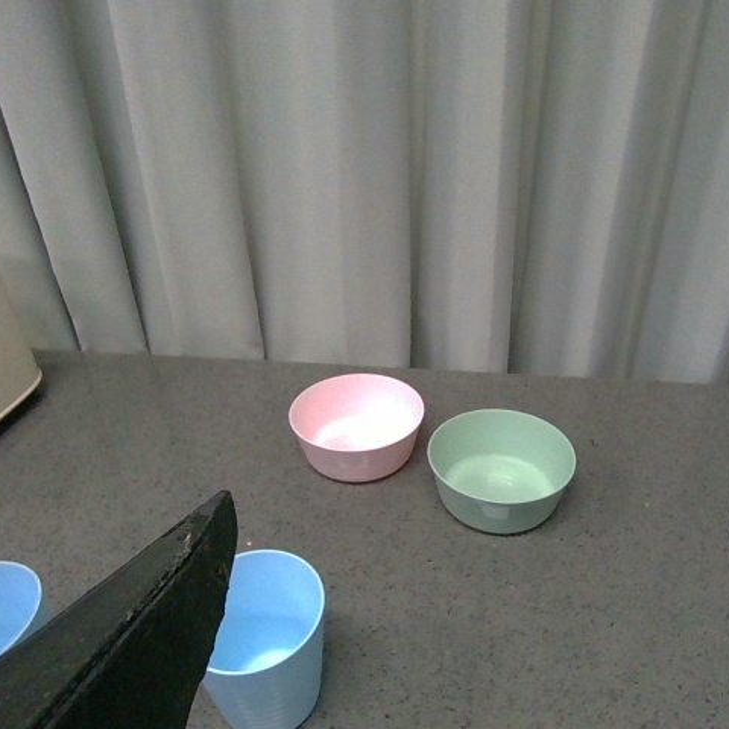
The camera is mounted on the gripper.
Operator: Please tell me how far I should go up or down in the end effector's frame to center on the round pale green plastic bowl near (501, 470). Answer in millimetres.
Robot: Move the gripper 271 millimeters down.
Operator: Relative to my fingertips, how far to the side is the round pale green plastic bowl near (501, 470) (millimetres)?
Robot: 60 millimeters right, more or less.
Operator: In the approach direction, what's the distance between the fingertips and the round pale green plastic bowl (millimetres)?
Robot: Roughly 342 millimeters ahead of the tips.
